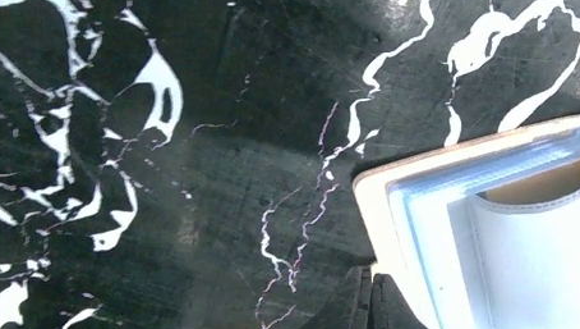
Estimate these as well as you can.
<question>How far is the surface at [337, 190] from me, looking through this camera in cm? A rough figure will do. Number only.</question>
<answer>18</answer>
<question>Depth reading at the surface at [518, 328] in cm? A rough figure will do. Number only.</question>
<answer>19</answer>
<question>The surface at [525, 73] — depth in cm? A rough figure will do. Number only.</question>
<answer>15</answer>
